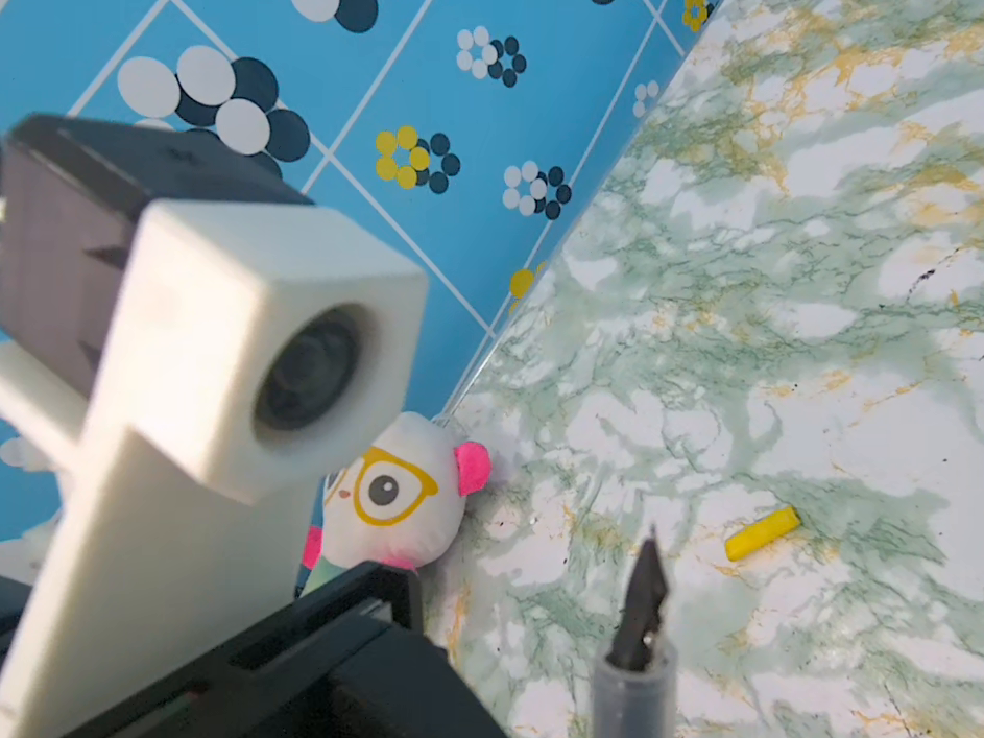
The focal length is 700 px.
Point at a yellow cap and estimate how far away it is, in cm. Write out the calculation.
Position in the image: (763, 534)
Opposite edges: (726, 552), (798, 514)
Size in pixels = √((798 - 726)² + (552 - 514)²) = 81 px
Real size ≈ 4.1 cm
Distance from the camera = focal length × real size / size in pixels = 700 × 4.1 / 81 = 35.4 cm
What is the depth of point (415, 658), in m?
0.135
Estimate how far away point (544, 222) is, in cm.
65.5
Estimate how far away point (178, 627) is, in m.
0.110
